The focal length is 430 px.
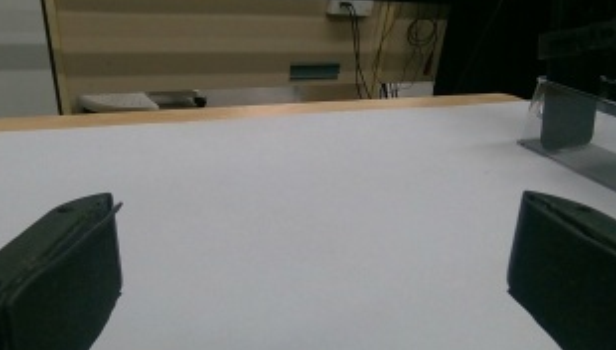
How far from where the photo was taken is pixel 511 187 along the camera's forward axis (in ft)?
1.307

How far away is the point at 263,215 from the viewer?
0.309 m

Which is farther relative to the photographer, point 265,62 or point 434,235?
point 265,62

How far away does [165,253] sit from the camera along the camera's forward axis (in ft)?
0.839

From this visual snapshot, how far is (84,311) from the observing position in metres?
0.072

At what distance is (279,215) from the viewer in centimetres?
31.1

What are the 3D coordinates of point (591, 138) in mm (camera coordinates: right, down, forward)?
(265, -34, 432)

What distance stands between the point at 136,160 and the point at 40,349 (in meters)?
0.322

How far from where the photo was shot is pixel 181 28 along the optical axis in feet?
4.563

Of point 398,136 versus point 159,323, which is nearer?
point 159,323

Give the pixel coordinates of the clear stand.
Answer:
(601,152)

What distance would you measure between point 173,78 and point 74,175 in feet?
3.992

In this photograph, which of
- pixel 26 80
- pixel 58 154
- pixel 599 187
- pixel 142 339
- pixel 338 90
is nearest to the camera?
pixel 142 339

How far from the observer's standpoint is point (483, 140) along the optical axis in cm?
50.3

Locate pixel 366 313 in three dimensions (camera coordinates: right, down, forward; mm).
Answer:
(31, 75, 235)

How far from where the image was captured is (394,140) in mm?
469

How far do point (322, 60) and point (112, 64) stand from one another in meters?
0.763

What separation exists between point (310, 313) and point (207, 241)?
0.084 m
